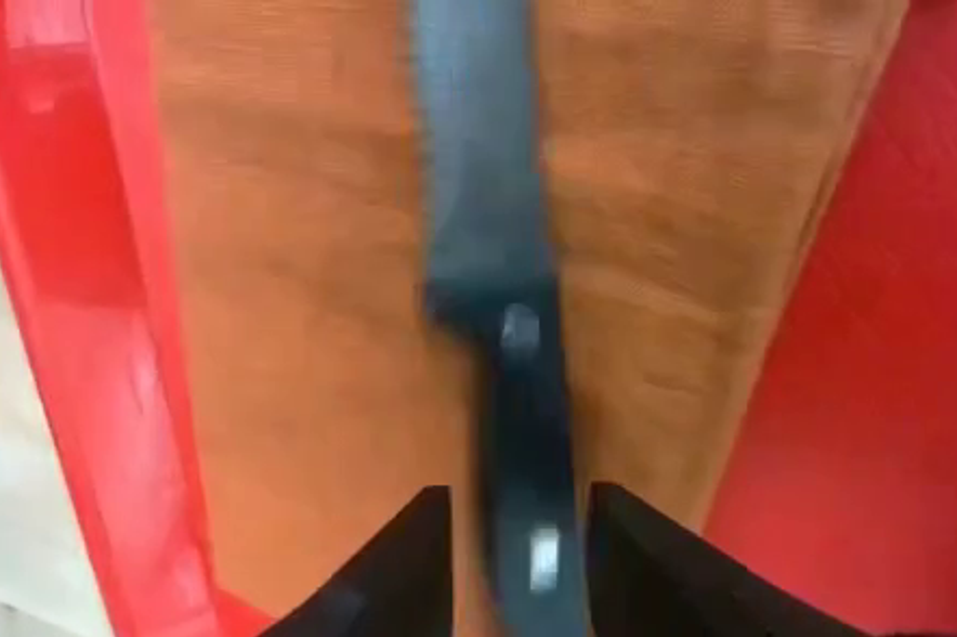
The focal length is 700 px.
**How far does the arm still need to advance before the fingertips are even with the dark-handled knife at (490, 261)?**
1.7 cm more.

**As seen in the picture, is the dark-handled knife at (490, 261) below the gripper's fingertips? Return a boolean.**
False.

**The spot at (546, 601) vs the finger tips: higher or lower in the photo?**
In the photo, the spot at (546, 601) appears lower than the finger tips.

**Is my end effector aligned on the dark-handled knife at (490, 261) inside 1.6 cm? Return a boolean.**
false

